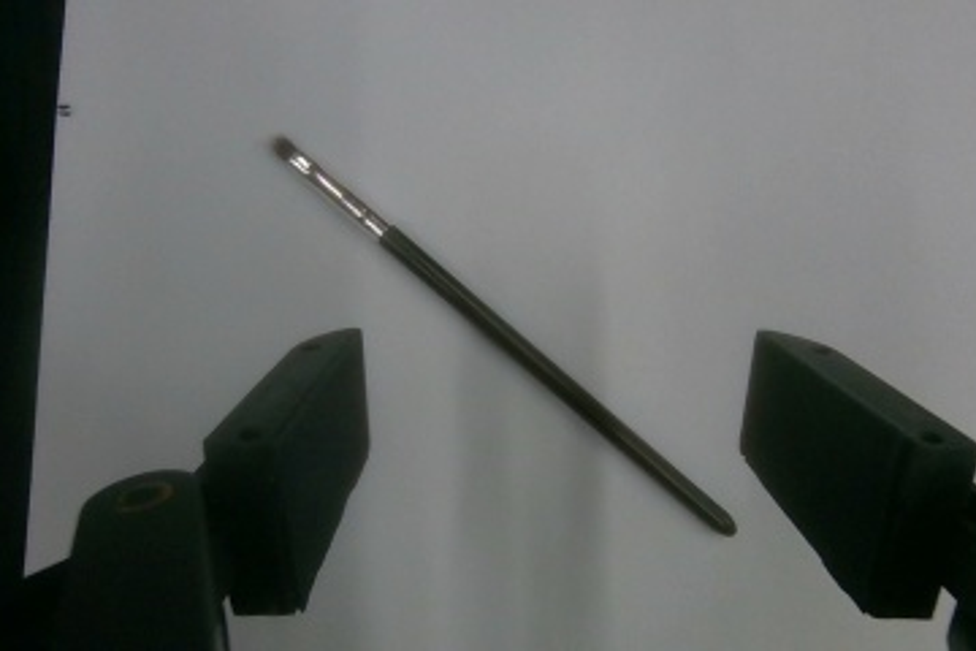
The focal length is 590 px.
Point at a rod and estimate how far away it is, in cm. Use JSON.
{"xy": [394, 242], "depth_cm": 14.3}
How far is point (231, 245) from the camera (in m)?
0.140
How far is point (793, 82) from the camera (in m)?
0.160
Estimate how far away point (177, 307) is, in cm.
13.8
